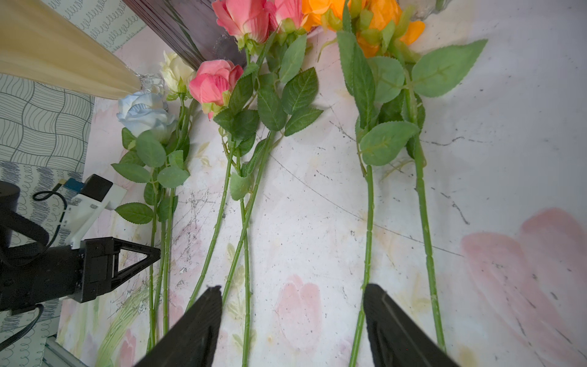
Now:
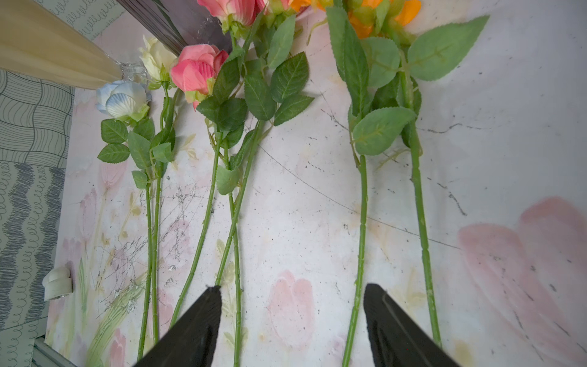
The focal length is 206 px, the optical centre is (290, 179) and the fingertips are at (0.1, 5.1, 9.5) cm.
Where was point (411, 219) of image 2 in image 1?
[415, 227]
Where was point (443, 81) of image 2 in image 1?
[446, 97]
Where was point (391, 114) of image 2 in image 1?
[396, 127]
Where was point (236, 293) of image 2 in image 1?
[246, 295]
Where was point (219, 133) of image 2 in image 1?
[233, 142]
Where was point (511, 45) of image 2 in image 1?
[510, 64]
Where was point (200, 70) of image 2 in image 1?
[216, 83]
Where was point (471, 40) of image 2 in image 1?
[471, 61]
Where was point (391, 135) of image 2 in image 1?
[397, 147]
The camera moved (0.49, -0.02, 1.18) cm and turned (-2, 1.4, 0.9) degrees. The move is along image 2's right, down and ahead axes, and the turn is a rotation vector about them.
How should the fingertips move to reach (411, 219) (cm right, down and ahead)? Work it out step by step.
Match in image 1: (415, 227)
Lens distortion: small
Without the rotation = (415, 227) rotated by (2, -1.4, -0.9) degrees = (408, 217)
Disparity in x = 408 - 411 = -3 px, too small to triangulate
Depth: about 17.3 cm
Right of the camera: about 10.2 cm
Down from the camera: about 3.1 cm
From the fingertips = (right, down, depth) - fingertips = (10.2, 3.1, 17.3) - (0.1, 5.1, 9.5) = (10.1, -2.0, 7.8) cm
Would the fingertips close on that exact spot? no
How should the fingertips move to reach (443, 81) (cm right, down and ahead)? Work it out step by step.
Match in image 1: (446, 97)
Lens distortion: small
Without the rotation = (446, 97) rotated by (2, -1.4, -0.9) degrees = (439, 88)
Disparity in y = 88 - 81 = 7 px, too small to triangulate
Depth: about 17.4 cm
Right of the camera: about 13.0 cm
Down from the camera: about -7.8 cm
From the fingertips = (right, down, depth) - fingertips = (13.0, -7.8, 17.4) - (0.1, 5.1, 9.5) = (12.9, -12.9, 7.9) cm
Would the fingertips close on that exact spot? no
